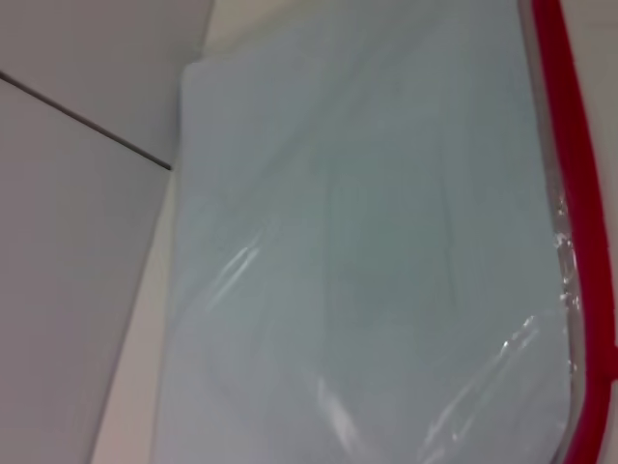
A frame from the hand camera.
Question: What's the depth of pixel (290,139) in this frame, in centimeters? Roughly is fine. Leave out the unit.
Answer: 34

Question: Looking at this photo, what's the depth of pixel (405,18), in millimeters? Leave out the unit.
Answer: 328

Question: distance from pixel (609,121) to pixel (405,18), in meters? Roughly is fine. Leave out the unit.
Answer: 0.13

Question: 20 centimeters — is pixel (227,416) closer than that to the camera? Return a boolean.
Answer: false

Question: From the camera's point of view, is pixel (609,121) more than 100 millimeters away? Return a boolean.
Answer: true

